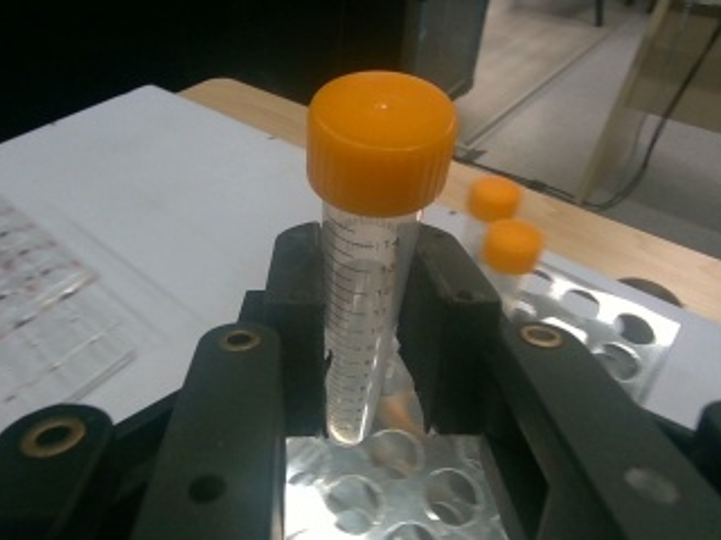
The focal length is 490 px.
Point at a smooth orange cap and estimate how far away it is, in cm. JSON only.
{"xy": [490, 203], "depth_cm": 19.6}
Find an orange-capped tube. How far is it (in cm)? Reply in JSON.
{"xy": [381, 118], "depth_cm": 6.1}
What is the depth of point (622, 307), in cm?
22.6
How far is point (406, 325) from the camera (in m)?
0.091
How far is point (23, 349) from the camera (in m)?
0.298
